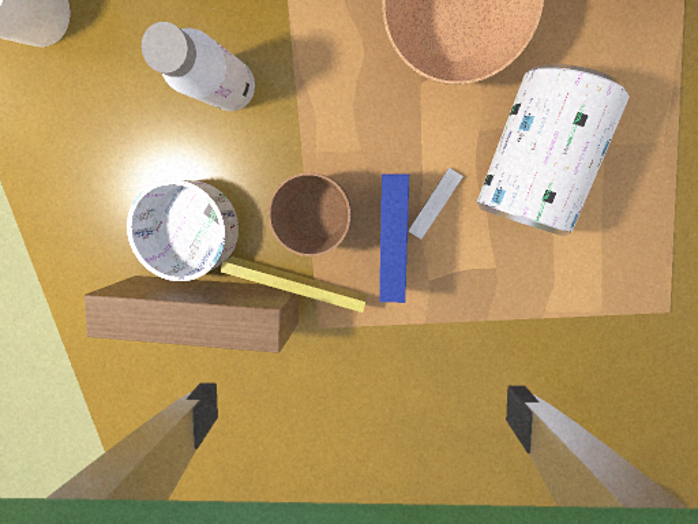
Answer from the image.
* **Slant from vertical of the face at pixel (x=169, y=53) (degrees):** 90 deg
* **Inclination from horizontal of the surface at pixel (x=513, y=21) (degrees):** 58 deg
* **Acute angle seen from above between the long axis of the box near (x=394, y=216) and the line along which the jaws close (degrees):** 89 deg
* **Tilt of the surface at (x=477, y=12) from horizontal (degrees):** 0 deg
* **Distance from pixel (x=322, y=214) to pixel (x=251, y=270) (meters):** 0.080 m
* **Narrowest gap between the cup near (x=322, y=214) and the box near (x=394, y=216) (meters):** 0.024 m
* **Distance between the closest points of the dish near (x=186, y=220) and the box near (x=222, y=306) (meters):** 0.007 m
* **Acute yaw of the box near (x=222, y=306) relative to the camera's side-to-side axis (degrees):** 3 deg
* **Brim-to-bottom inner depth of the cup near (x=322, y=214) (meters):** 0.048 m
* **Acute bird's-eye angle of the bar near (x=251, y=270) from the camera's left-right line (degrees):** 15 deg
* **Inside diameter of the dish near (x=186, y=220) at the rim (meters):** 0.080 m
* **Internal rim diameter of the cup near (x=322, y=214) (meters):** 0.062 m
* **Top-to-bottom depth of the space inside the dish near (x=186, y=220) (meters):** 0.034 m
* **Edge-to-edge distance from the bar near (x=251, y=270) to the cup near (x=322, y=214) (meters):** 0.031 m
